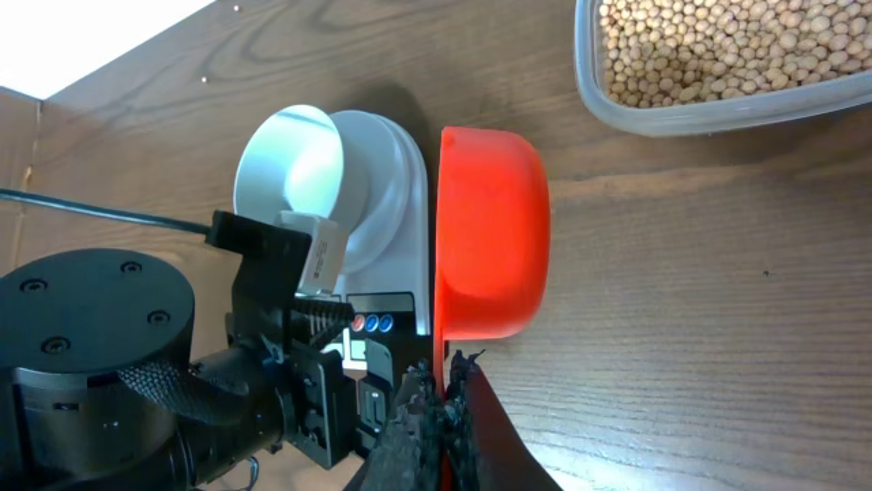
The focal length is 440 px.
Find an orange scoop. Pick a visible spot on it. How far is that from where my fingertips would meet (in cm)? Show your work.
Where the fingertips would meet: at (430, 405), depth ~ 9.5 cm
Orange scoop: at (492, 199), depth ~ 9.7 cm
Forward = object depth - fingertip depth = 9.7 - 9.5 = 0.2 cm
Right of the fingertips ~ 1.3 cm
Down from the fingertips ~ -4.4 cm
Straight-line distance = sqrt(forward**2 + right**2 + down**2) = sqrt(0.2**2 + 1.3**2 + (-4.4)**2) = 4.6 cm
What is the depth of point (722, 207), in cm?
26.8
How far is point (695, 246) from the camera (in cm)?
27.2
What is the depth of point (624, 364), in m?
0.282
